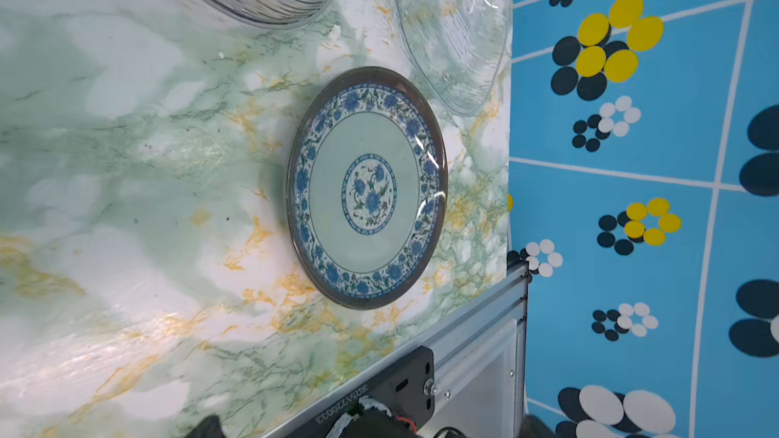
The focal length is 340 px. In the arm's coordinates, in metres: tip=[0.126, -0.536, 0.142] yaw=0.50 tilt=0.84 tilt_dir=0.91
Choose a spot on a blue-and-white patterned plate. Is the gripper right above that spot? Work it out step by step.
Blue-and-white patterned plate: at (365, 182)
Spot straight below the gripper: (196, 315)
Offset right in the picture ≈ 0.120 m
Offset up in the picture ≈ 0.063 m
Picture right, in the arm's axes = (cos(yaw), sin(yaw)) = (cos(0.50), sin(0.50)) = (0.878, 0.479)
Picture up, in the arm's axes = (-sin(yaw), cos(yaw)) = (-0.479, 0.878)
Move = offset right × picture right + offset up × picture up = 0.120 × (0.878, 0.479) + 0.063 × (-0.479, 0.878) = (0.075, 0.113) m
New position = tip + move = (0.126, -0.536) + (0.075, 0.113) = (0.201, -0.423) m
Length of the move = √(0.075² + 0.113²) = 0.136 m
Lined up (within 0.02 m)? 0.136 ≥ 0.02, so no
